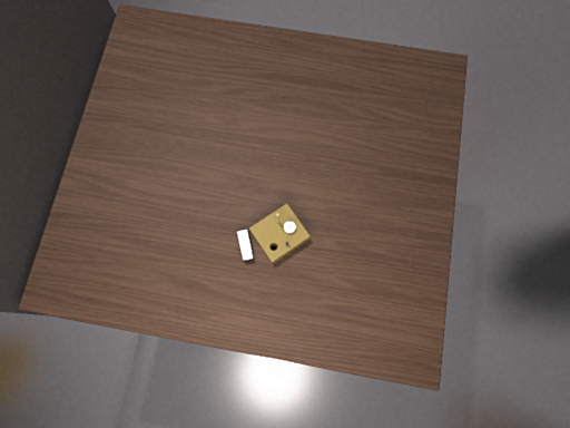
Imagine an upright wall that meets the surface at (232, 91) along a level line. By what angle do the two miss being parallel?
90 deg
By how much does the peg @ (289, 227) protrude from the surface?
0.9 centimeters
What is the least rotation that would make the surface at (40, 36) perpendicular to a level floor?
0 deg
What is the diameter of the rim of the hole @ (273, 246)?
1.6 centimeters
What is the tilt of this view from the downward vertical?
15 deg
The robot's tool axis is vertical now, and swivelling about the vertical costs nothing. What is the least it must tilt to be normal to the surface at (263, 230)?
0 deg
